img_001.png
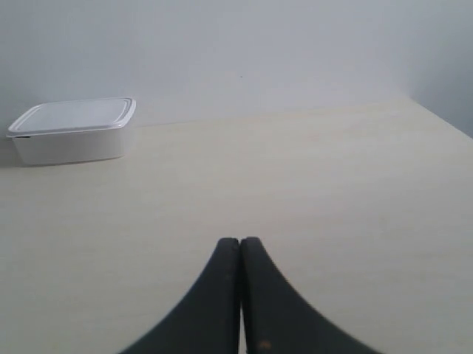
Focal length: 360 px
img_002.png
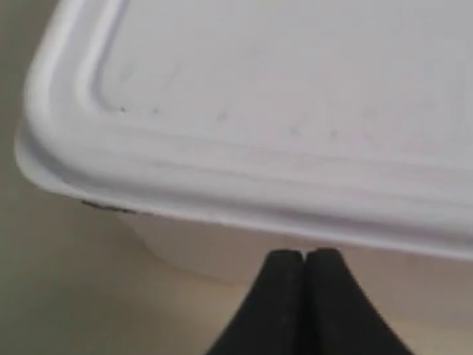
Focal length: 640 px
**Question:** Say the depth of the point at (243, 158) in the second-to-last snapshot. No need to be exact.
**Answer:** About 563 mm.

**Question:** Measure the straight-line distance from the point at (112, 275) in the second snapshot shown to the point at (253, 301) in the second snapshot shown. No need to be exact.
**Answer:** About 87 mm.

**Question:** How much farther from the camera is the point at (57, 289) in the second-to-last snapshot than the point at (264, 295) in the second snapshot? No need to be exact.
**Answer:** 264 mm.

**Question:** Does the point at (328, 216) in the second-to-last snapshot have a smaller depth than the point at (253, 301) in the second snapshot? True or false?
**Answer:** False.

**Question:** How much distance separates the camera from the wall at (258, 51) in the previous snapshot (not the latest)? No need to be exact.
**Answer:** About 634 mm.

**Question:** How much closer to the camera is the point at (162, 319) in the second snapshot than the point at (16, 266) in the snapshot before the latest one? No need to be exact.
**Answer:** 227 mm.

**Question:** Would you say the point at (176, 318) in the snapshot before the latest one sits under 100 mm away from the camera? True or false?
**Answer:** True.

